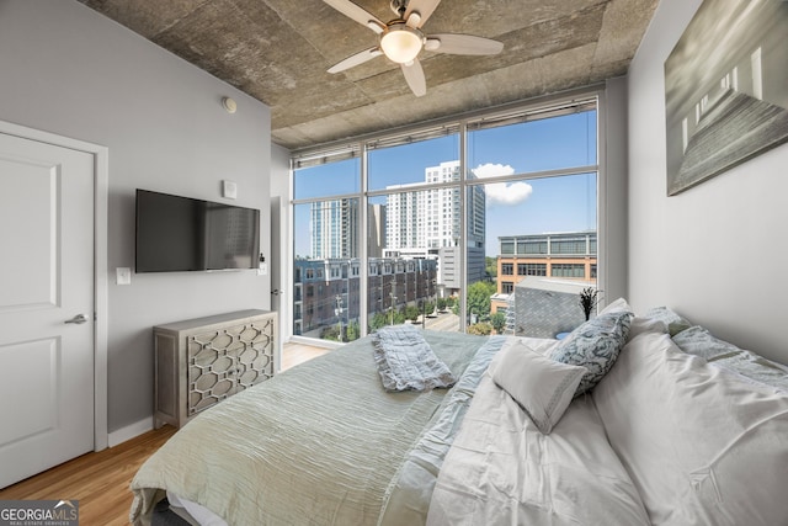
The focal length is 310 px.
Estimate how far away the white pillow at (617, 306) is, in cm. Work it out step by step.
Edge pixels: (597, 314), (632, 310)
Real size ≈ 19.8 cm
Size in pixels = sqrt((632 - 597)^2 + (314 - 310)^2) = 35 px
Distance from the camera = focal length * real size / size in pixels = 310 * 19.8 / 35 = 175.4 cm
